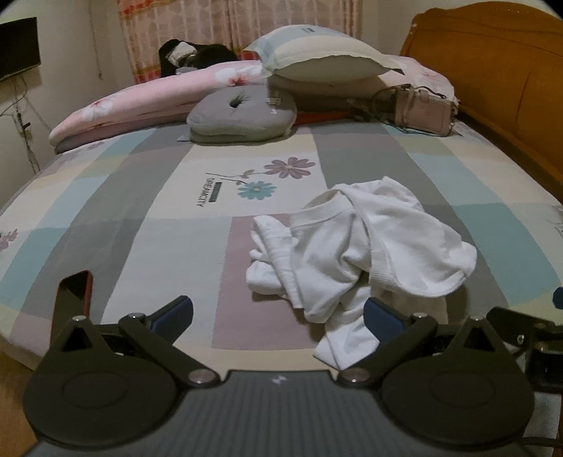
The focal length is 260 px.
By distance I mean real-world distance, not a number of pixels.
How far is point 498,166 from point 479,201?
0.301 metres

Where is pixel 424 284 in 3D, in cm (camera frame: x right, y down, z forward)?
(14.6, 4.8, 23.4)

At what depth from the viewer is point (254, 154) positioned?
2.062ft

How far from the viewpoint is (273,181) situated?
1.716 ft

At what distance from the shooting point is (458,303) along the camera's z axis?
28.1 cm

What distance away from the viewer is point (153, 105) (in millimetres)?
849

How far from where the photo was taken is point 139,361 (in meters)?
0.060

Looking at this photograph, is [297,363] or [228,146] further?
[228,146]

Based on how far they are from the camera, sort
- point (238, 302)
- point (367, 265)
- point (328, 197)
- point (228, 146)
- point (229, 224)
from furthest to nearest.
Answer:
1. point (228, 146)
2. point (229, 224)
3. point (238, 302)
4. point (328, 197)
5. point (367, 265)

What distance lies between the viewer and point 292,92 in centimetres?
81.0

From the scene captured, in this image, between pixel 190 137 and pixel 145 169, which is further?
pixel 190 137

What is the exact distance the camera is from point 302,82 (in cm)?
77.5

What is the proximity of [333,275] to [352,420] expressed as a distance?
0.217m

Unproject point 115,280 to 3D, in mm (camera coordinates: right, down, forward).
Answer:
(-255, 66, 346)

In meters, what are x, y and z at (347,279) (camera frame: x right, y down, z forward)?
(0.067, 0.042, 0.254)

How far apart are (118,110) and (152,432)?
46.37 inches

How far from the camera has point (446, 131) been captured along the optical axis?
707mm

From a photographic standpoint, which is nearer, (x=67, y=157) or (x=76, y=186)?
(x=76, y=186)

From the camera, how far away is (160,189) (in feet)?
1.735

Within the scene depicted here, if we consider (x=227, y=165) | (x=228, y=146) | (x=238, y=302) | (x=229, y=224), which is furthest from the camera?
(x=228, y=146)

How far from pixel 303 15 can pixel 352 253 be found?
2.574 metres

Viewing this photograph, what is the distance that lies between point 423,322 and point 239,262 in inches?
11.80

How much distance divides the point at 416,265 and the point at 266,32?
2549 millimetres
